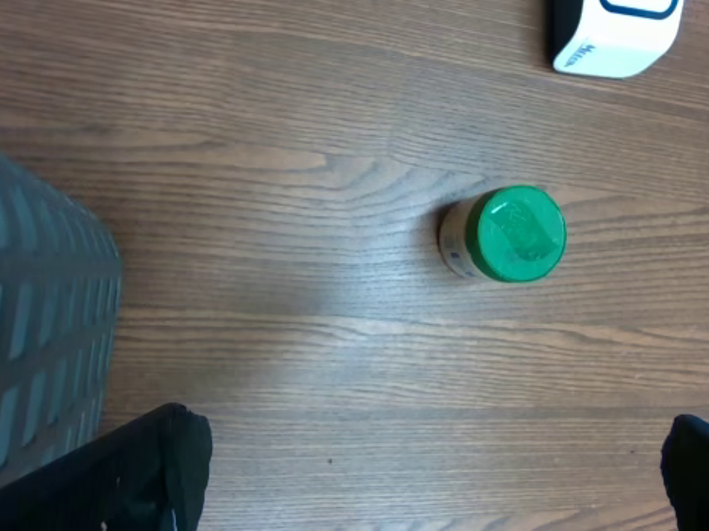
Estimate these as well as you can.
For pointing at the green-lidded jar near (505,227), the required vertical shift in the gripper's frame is down.
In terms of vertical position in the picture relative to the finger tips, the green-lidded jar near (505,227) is further up.
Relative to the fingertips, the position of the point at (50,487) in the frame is lower.
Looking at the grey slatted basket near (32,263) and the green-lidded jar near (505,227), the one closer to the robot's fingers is the grey slatted basket.
